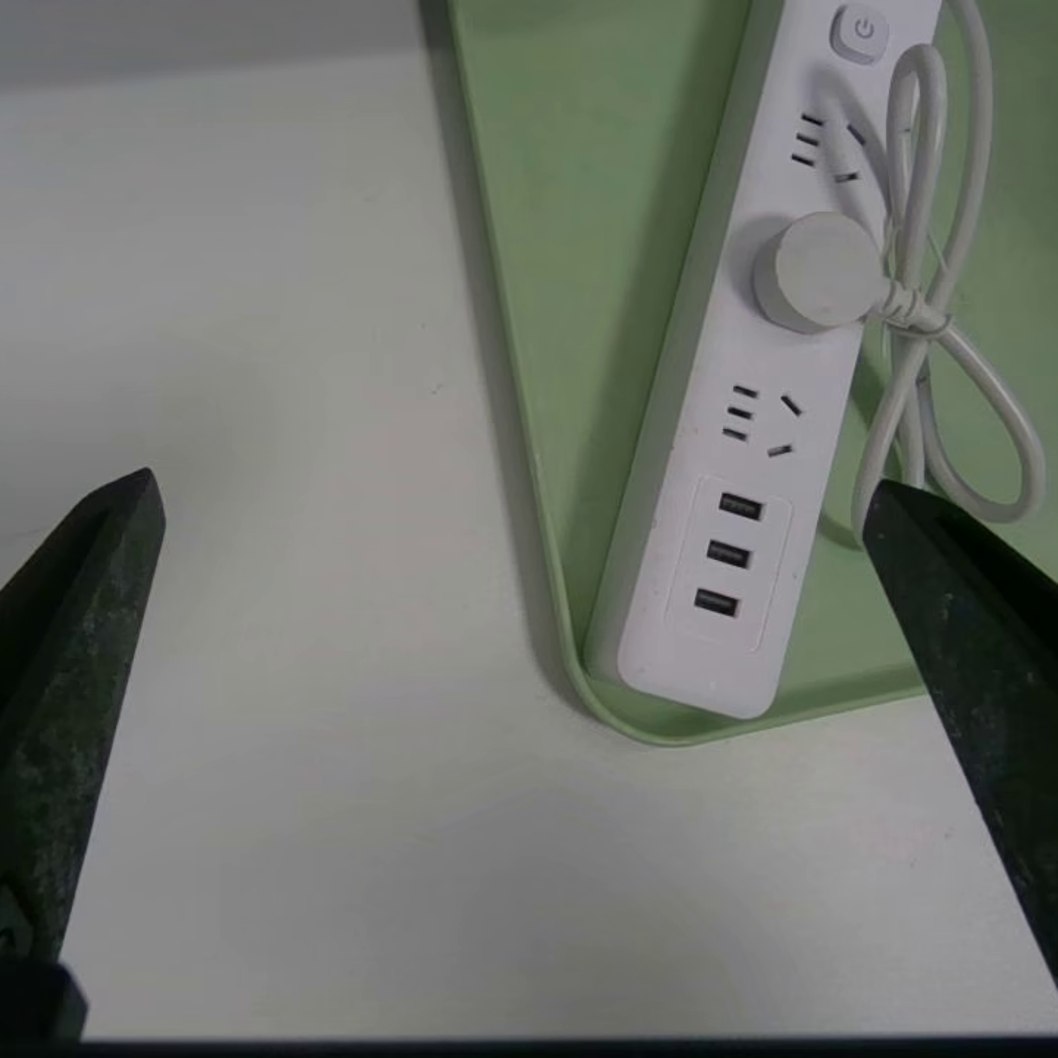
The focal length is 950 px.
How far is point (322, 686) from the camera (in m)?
0.279
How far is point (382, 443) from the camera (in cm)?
28.6
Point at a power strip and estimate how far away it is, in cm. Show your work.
Location: (716, 523)
Opposite edges: (671, 317), (854, 363)
Size in the image = √((854 - 671)² + (363 - 317)²) = 189 px
Real size ≈ 5.4 cm
Distance from the camera = focal length · real size / size in the image = 950 · 5.4 / 189 = 27.1 cm
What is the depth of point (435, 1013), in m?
0.278
